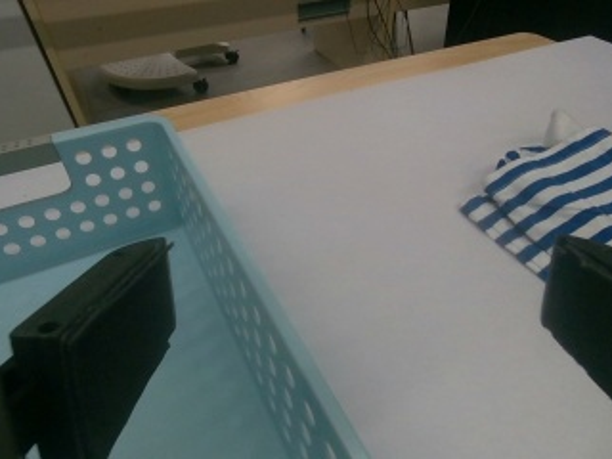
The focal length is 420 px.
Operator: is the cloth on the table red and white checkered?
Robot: No, it's blue and white striped.
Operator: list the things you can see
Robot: basket, striped cloth, table, gripper fingers, wheeled base in background
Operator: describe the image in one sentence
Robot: A wrist camera view between two black gripper fingers shows a light blue perforated basket on a white tabletop, with a blue and white striped cloth to the right.
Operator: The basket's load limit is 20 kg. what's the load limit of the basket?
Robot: 20 kg
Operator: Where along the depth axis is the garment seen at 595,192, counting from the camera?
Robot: 300 millimeters
